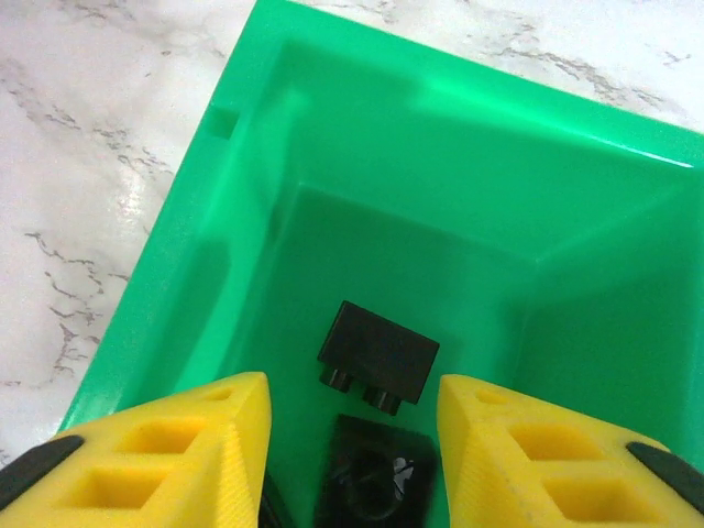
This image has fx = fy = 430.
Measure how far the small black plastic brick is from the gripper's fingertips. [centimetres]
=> 3.1
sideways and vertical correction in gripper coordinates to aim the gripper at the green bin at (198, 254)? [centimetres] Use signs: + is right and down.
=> -3.1, -3.2
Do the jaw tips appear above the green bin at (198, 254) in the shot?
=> no
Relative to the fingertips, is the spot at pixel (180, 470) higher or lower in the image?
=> lower
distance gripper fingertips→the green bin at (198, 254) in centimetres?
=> 4.5
